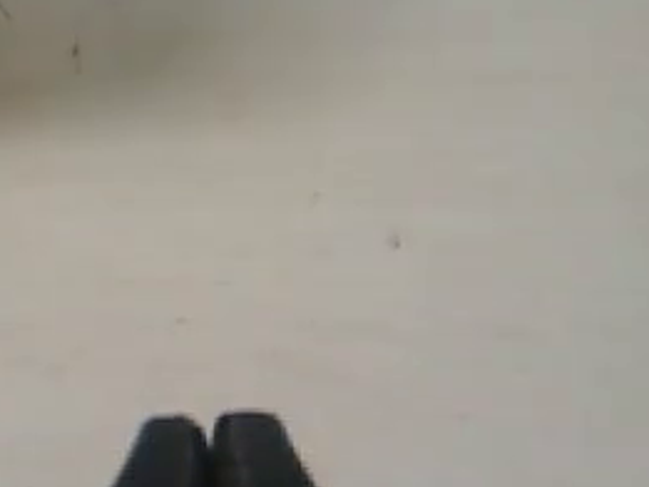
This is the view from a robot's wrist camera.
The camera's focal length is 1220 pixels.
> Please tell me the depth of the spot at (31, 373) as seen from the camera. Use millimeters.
374 mm
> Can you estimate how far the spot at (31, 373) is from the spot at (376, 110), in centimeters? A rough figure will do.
19 cm
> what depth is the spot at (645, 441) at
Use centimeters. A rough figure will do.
36 cm
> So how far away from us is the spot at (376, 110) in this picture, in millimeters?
491 mm
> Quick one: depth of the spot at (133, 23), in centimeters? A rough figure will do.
55 cm
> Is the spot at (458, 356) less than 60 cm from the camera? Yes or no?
yes
